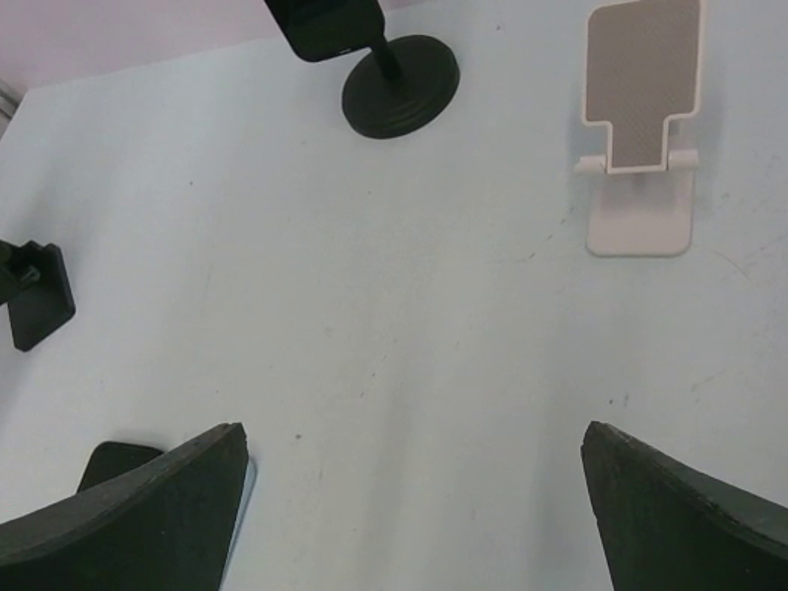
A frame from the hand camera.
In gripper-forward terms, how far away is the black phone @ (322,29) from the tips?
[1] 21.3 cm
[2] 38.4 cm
[2]
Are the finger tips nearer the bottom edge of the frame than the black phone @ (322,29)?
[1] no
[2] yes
[2]
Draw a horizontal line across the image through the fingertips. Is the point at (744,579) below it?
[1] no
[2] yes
[2]
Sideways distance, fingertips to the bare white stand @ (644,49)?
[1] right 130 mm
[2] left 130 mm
[1]
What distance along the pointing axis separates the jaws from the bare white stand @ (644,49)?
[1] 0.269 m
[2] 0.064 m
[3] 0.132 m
[1]
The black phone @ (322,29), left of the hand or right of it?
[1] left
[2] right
[1]
